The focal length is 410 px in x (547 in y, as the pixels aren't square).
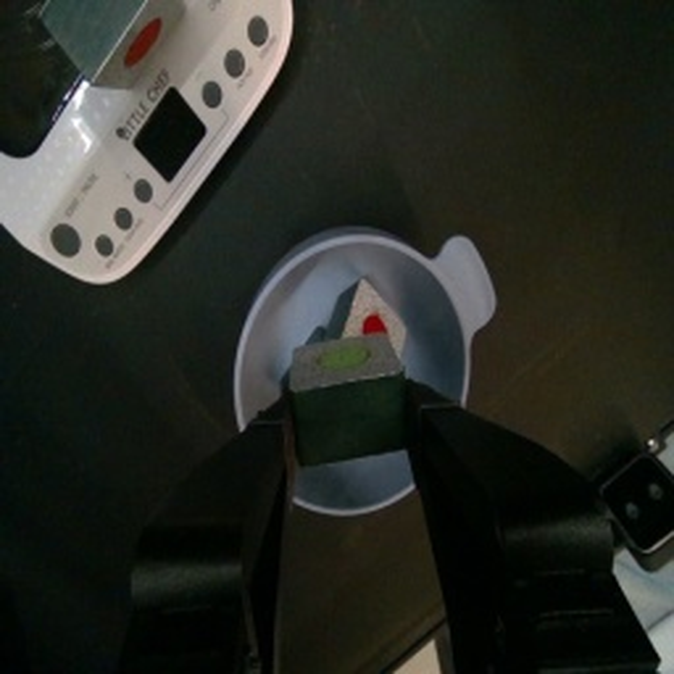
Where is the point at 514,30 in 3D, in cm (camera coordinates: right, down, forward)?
(9.7, -12.2, 21.3)

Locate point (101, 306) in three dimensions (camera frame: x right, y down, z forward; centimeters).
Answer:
(-13.0, -1.4, 23.1)

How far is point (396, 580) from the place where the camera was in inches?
12.46

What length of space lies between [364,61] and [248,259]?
0.327 feet

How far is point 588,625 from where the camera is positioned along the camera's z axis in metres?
0.067

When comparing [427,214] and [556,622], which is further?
[427,214]

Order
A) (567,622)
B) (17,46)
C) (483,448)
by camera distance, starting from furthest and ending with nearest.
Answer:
(17,46), (483,448), (567,622)

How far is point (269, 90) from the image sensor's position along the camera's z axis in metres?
0.209

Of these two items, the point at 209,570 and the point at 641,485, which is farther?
the point at 641,485

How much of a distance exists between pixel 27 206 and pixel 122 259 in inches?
1.69

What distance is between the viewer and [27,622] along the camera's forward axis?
290mm

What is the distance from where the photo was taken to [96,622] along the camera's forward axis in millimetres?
296

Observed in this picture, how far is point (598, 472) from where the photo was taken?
1.001ft

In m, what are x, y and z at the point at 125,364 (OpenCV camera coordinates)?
(-0.122, 0.011, 0.242)

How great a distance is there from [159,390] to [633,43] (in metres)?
0.307

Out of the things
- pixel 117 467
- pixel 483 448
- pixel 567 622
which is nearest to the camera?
pixel 567 622

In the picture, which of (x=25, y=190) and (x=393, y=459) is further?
(x=393, y=459)

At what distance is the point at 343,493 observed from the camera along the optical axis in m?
0.235

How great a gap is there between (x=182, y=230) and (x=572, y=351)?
25.4 cm

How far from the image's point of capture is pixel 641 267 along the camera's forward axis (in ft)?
0.858

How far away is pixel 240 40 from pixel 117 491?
21.8 centimetres

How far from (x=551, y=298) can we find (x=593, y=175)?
0.194 feet

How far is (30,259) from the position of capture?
8.65 inches
